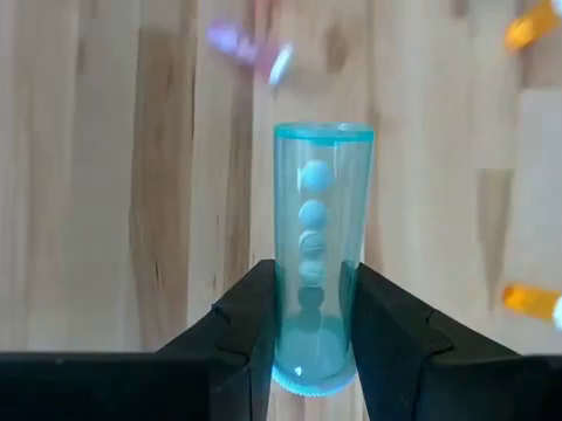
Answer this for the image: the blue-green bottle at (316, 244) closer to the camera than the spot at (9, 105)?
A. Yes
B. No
A
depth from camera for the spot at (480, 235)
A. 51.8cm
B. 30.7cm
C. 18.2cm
B
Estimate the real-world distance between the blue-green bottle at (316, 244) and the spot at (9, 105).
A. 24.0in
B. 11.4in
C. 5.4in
B
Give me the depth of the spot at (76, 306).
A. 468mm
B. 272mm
B
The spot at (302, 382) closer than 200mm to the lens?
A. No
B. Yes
B
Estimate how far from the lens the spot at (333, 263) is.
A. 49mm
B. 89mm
B
